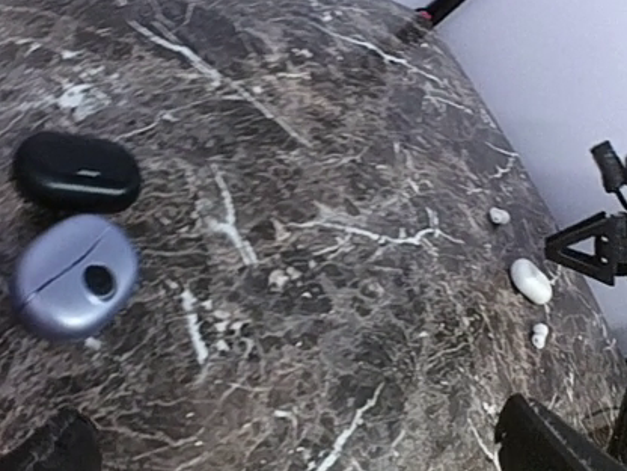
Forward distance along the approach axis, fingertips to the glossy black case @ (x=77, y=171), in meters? 0.144 m
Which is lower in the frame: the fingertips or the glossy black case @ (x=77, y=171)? the fingertips
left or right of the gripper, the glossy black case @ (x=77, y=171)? left
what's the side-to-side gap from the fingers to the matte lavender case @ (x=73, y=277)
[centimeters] left by 9.1 cm
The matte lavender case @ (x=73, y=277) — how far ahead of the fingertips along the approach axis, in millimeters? 96 mm
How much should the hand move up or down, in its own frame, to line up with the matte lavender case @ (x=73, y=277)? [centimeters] down by 3.3 cm
